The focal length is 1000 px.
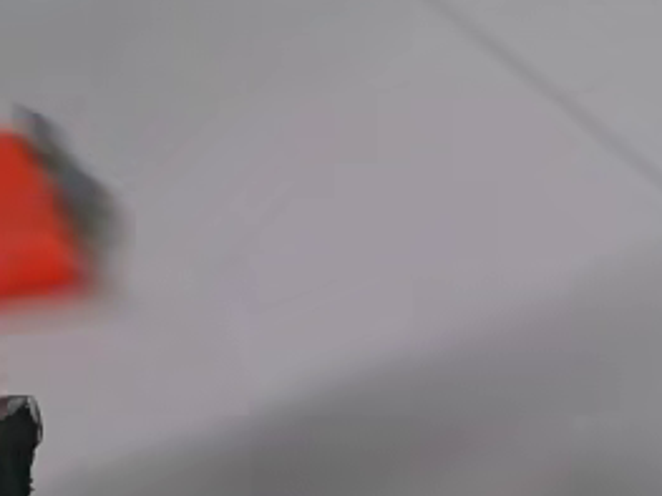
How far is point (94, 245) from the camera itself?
196 millimetres

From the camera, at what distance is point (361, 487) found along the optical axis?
0.160 meters

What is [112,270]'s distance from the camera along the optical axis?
0.629ft

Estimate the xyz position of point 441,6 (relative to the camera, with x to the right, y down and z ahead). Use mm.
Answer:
(29, -64, 280)

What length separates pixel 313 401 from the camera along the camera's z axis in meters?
0.174

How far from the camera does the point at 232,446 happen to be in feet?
0.531

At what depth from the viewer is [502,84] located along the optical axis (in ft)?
0.842

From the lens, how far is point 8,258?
18.4 cm

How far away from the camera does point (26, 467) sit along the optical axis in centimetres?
9.5

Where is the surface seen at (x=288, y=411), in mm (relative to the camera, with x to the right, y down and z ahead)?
(-7, 28, 171)

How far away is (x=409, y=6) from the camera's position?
278 mm

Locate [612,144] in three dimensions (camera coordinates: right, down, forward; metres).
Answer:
(0.065, -0.023, 0.243)

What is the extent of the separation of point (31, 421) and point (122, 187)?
0.378ft
